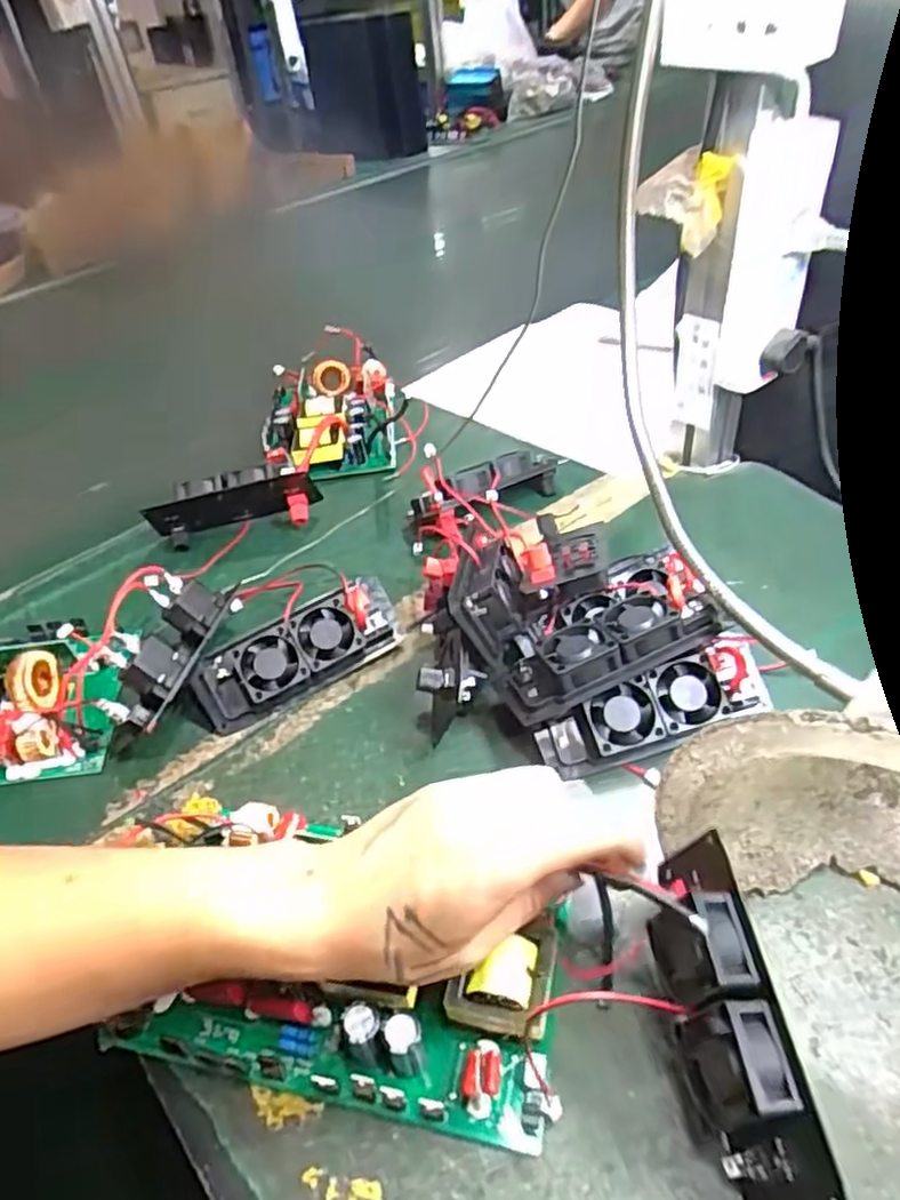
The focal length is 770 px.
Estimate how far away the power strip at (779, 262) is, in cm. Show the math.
Edge pixels: (801, 117), (738, 394)
Real size ≈ 19.9 cm
Size in the image = √((801 − 738)² + (394 − 117)²) = 284 px
Distance from the camera = focal length × real size / size in the image = 770 × 19.9 / 284 = 54.0 cm
